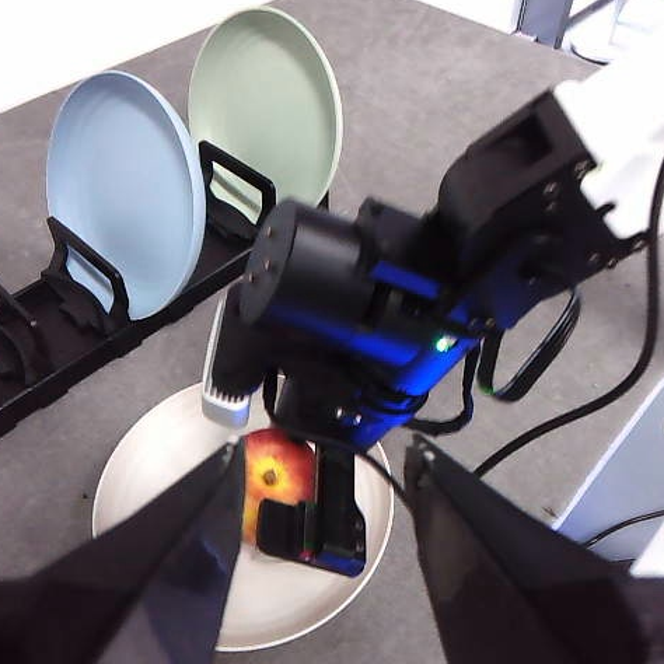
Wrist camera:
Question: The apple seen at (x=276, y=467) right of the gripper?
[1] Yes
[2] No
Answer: [2] No

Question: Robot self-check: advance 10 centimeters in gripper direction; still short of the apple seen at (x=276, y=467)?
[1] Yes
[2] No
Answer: [1] Yes

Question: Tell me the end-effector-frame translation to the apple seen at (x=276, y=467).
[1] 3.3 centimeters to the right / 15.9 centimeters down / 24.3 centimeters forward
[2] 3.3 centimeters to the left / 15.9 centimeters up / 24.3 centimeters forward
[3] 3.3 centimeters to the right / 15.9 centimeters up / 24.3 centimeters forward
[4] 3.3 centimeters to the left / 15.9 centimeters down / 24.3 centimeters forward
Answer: [4] 3.3 centimeters to the left / 15.9 centimeters down / 24.3 centimeters forward

